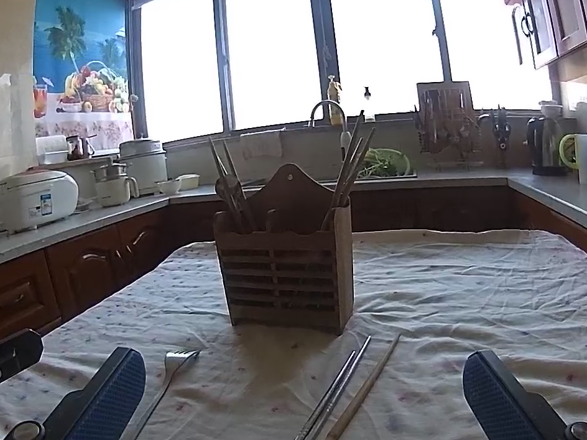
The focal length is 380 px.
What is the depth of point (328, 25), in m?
1.952
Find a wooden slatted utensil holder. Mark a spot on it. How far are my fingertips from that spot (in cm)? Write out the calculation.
Where the fingertips would meet: pixel (304, 344), depth ≈ 12.9 cm
Wooden slatted utensil holder: pixel (288, 274), depth ≈ 41.5 cm
Forward = object depth - fingertip depth = 41.5 - 12.9 = 28.6 cm
Right of the fingertips ≈ -1.6 cm
Down from the fingertips ≈ 0.2 cm
Distance = √(forward² + right² + down²) = √(28.6² + (-1.6)² + 0.2²) = 28.6 cm
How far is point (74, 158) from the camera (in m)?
1.707
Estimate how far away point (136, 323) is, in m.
0.471
